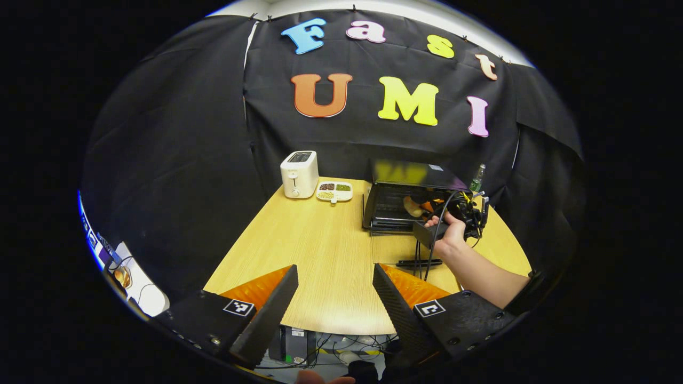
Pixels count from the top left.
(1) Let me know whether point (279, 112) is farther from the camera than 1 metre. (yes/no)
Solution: no
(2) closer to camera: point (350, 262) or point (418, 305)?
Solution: point (418, 305)
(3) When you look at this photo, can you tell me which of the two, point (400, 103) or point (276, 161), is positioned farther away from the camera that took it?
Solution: point (276, 161)
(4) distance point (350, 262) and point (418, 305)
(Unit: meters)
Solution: 0.372 metres
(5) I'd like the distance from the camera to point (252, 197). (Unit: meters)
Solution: 0.875 metres
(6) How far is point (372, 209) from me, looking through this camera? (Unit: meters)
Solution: 0.476 metres
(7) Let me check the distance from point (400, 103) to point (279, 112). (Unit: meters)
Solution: 0.602 metres
